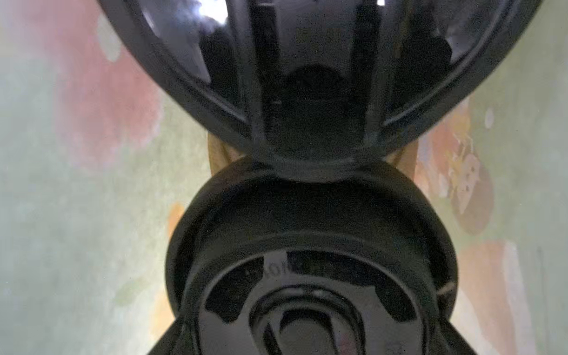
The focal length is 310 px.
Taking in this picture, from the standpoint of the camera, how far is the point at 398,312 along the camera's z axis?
9.2cm

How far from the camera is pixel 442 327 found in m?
0.08

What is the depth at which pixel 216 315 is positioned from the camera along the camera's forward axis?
0.10 meters

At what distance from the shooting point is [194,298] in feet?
0.32

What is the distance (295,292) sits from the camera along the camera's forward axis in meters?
0.09

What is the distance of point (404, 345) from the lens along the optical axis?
94mm

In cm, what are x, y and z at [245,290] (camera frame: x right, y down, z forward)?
(-1.0, 3.0, 9.6)

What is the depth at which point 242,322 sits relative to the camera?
0.325ft

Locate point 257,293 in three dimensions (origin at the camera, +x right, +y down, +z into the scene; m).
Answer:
(-0.007, 0.031, 0.096)

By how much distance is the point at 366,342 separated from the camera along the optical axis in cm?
9.6

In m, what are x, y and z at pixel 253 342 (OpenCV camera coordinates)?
(-0.008, 0.045, 0.100)

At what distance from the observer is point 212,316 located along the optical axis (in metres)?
0.10
